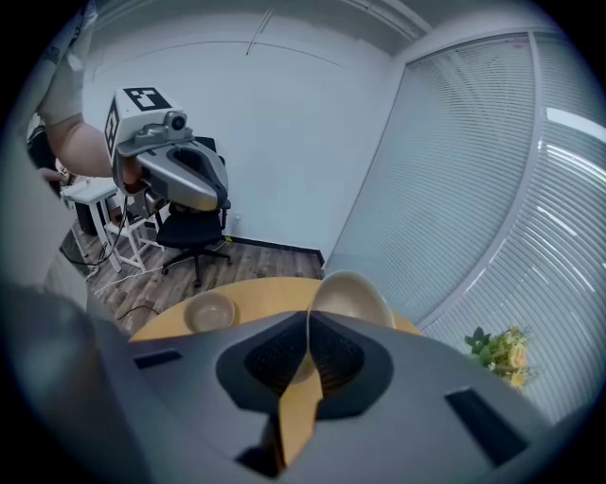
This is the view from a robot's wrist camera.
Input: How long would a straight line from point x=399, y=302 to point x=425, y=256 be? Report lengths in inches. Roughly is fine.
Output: 12 inches
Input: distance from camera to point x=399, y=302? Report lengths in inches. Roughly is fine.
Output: 28 inches
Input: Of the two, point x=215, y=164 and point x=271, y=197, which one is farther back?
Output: Point x=271, y=197
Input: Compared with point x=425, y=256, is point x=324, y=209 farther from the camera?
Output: Yes
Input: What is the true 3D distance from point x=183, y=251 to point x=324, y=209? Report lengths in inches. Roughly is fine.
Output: 61 inches
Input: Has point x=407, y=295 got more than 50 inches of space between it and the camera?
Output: No
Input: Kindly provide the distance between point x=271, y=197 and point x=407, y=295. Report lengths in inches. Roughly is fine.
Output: 54 inches
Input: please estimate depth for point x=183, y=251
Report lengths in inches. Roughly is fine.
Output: 47 inches
